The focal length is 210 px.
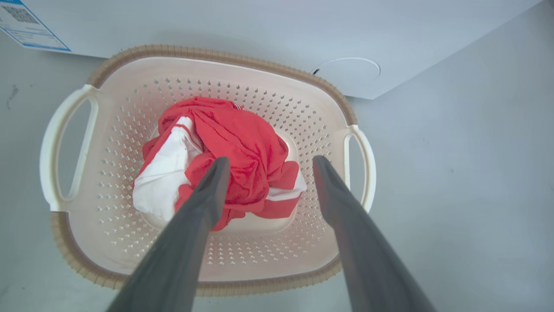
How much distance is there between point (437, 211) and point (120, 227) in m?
0.591

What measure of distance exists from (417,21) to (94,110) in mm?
363

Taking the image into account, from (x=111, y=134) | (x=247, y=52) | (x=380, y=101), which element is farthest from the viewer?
(x=380, y=101)

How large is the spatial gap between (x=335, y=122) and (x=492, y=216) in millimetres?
539

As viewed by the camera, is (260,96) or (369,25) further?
(260,96)

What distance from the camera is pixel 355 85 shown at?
38.2cm

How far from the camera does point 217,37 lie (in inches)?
10.93

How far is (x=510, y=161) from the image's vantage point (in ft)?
1.823

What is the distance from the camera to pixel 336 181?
86mm

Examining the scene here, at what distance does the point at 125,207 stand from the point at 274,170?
205 millimetres

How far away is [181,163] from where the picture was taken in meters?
0.262

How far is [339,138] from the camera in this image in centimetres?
28.6

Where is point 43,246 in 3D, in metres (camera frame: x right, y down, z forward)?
(-0.338, 0.141, 0.294)

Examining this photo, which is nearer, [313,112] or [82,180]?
[82,180]

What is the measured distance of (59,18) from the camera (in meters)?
0.248

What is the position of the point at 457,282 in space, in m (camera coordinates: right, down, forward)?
(0.394, 0.286, 0.440)

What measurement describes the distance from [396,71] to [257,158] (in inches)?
10.58

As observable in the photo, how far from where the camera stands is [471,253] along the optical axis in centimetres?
46.4

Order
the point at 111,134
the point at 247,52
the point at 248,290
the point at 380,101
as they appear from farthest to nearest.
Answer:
the point at 380,101 → the point at 247,52 → the point at 111,134 → the point at 248,290

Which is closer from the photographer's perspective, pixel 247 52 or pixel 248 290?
pixel 248 290

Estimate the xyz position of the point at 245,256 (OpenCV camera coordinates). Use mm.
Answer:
(-39, 138, 277)

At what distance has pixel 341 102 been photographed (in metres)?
0.275

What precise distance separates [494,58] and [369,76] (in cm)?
61.9
